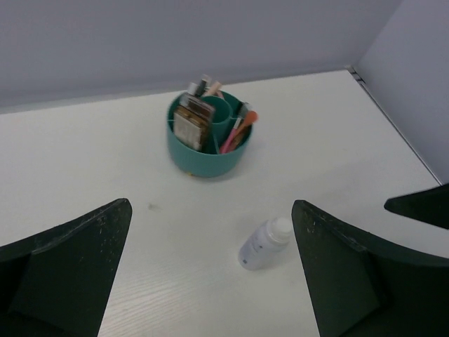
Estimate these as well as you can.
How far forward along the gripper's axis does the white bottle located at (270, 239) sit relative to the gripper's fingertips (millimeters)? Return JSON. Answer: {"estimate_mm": 68}
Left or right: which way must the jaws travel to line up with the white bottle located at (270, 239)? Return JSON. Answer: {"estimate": "right"}
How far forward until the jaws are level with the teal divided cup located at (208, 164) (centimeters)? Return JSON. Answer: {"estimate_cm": 21.9}
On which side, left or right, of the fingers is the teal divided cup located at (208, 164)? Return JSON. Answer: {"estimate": "left"}
